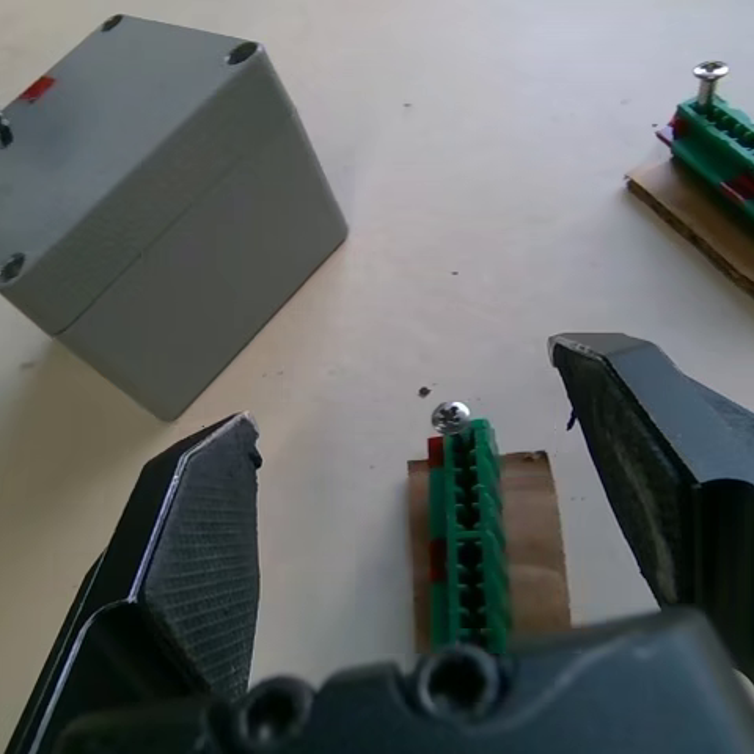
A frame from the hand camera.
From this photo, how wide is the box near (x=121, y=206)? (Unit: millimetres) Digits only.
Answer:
77
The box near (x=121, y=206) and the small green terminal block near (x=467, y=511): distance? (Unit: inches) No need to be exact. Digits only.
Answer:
4
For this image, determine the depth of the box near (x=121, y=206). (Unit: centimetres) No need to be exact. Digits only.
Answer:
13
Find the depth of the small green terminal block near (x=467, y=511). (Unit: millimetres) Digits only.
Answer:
113
